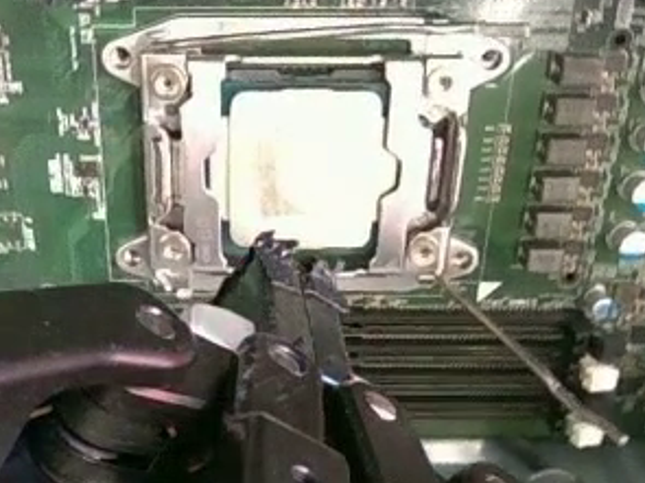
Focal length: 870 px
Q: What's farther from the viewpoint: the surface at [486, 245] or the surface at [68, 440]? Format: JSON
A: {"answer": "surface at [486, 245]"}
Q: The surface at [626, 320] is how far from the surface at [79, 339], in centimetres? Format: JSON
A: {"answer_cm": 20.9}
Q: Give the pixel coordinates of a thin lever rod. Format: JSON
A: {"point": [519, 355]}
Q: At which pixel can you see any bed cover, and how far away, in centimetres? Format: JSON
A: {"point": null, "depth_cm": null}
